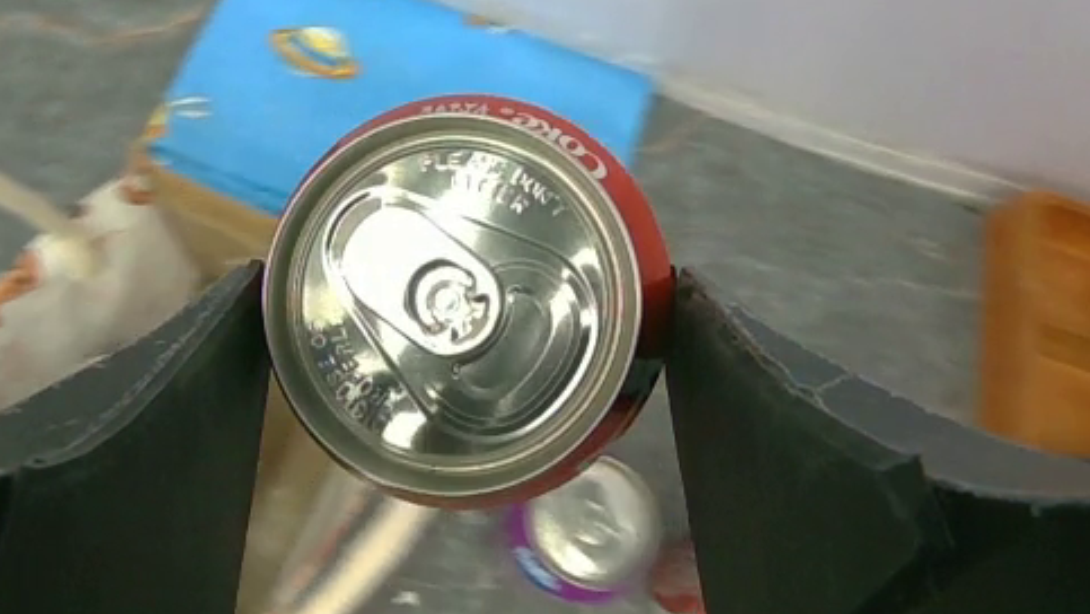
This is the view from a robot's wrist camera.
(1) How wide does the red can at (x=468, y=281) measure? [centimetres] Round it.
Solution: 6 cm
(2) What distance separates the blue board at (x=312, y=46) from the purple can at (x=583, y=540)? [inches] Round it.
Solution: I get 14 in.
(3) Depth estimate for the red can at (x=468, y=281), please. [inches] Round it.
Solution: 5 in or so.
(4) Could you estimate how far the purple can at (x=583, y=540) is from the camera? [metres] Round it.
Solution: 0.36 m, roughly.
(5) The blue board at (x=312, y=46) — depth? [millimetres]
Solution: I'd estimate 567 mm.
